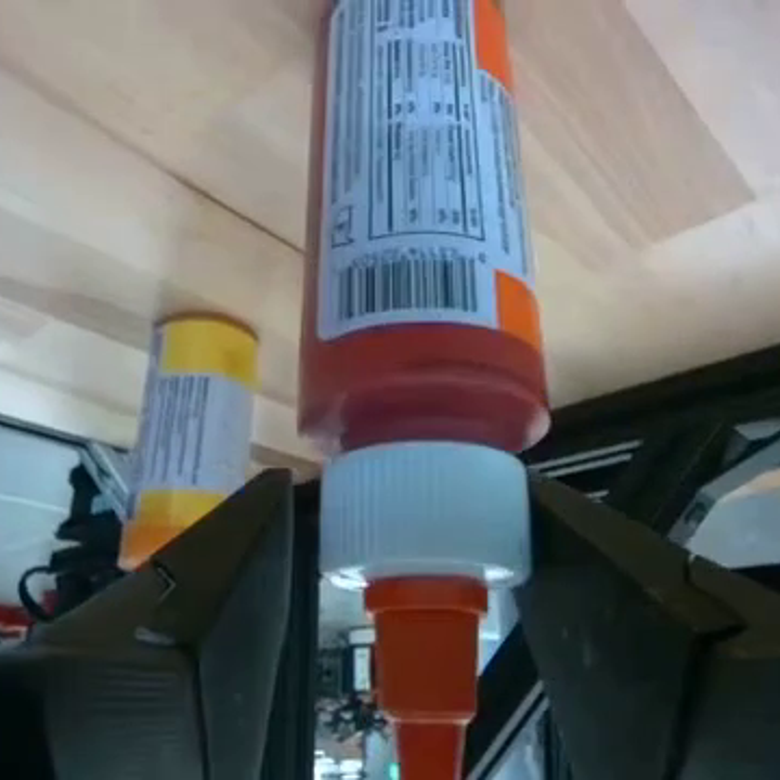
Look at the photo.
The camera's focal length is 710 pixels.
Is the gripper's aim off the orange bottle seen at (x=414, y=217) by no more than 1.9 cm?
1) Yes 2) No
2)
